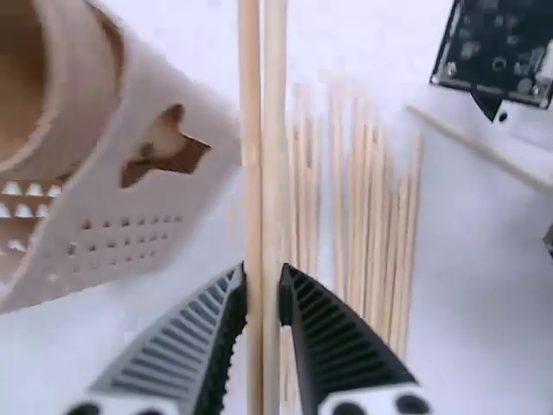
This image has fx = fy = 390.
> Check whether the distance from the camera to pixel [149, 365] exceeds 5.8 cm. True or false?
True.
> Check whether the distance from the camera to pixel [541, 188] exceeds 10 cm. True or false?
True.
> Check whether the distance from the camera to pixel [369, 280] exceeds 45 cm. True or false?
False.
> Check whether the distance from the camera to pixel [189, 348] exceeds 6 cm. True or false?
True.
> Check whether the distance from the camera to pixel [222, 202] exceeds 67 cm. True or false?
False.
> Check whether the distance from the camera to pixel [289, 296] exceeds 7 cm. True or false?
True.
